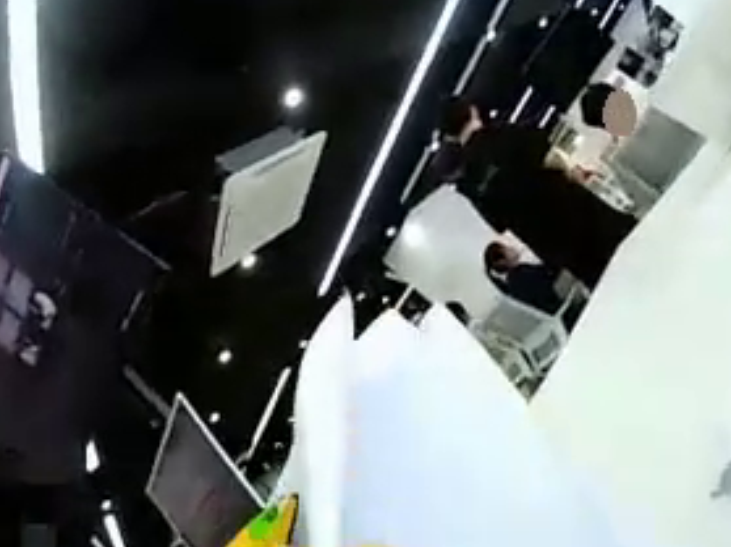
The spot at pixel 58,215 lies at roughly 0.75 metres from the camera.
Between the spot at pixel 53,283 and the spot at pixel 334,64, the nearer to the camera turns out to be the spot at pixel 53,283.
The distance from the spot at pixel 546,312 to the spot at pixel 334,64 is 2.17 metres.
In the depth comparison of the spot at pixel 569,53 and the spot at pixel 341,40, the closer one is the spot at pixel 569,53.
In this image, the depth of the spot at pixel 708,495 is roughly 0.20 metres.
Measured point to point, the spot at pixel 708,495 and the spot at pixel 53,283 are 0.87 metres apart.
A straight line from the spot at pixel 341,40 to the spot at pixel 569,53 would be 1.52 metres long.
